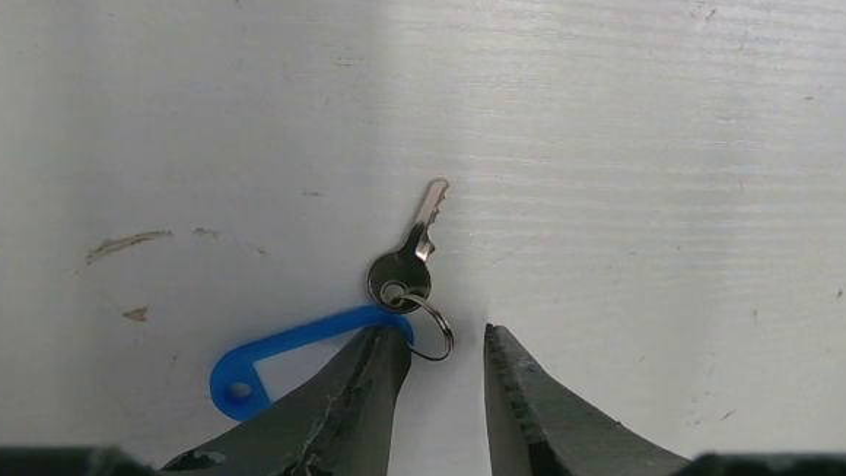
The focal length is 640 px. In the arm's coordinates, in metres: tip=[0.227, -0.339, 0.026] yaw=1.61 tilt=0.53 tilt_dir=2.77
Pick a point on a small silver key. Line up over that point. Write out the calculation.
Small silver key: pixel (397, 278)
Going straight down, the gripper lands at: (430, 324)
Error right in the image ≈ -0.007 m
Error up in the image ≈ 0.014 m
Image right, in the arm's axes = (cos(yaw), sin(yaw)) = (cos(1.61), sin(1.61)) = (-0.039, 0.999)
Image up, in the arm's axes = (-sin(yaw), cos(yaw)) = (-0.999, -0.039)
Move = error right × image right + error up × image up = -0.007 × (-0.039, 0.999) + 0.014 × (-0.999, -0.039) = (-0.014, -0.008) m
Target = tip + move = (0.227, -0.339) + (-0.014, -0.008) = (0.213, -0.347) m
Distance to move = √((-0.014)² + (-0.008)²) = 0.016 m
Already lined up (within 0.02 m)? 0.016 < 0.02, so yes
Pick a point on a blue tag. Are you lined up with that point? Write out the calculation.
Blue tag: pixel (239, 394)
Going straight down, the gripper lands at: (430, 324)
Error right in the image ≈ -0.047 m
Error up in the image ≈ -0.013 m
Image right, in the arm's axes = (cos(yaw), sin(yaw)) = (cos(1.61), sin(1.61)) = (-0.039, 0.999)
Image up, in the arm's axes = (-sin(yaw), cos(yaw)) = (-0.999, -0.039)
Move = error right × image right + error up × image up = -0.047 × (-0.039, 0.999) + (-0.013) × (-0.999, -0.039) = (0.015, -0.046) m
Target = tip + move = (0.227, -0.339) + (0.015, -0.046) = (0.242, -0.385) m
Distance to move = √(0.015² + (-0.046)²) = 0.048 m
Lined up (within 0.02 m)? 0.048 ≥ 0.02, so no
